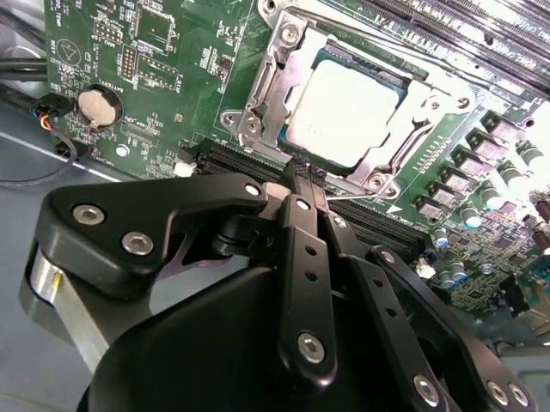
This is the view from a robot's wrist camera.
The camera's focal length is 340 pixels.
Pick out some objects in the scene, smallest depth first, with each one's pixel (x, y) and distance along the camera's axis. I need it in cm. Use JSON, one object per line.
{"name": "silver capacitor", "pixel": [534, 160], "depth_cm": 15.3}
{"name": "silver capacitor", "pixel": [511, 177], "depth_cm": 16.0}
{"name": "green motherboard", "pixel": [174, 67], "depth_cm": 16.2}
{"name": "silver capacitor", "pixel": [491, 199], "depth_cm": 16.8}
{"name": "black cable connector", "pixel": [51, 105], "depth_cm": 17.3}
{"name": "silver capacitor", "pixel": [471, 217], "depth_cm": 17.7}
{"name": "silver capacitor", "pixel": [441, 239], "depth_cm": 19.0}
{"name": "black cable connector", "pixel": [61, 148], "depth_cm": 19.2}
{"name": "black RAM slot", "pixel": [371, 227], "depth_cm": 20.1}
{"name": "silver capacitor", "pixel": [457, 271], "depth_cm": 20.4}
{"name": "silver capacitor", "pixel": [447, 281], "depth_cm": 20.9}

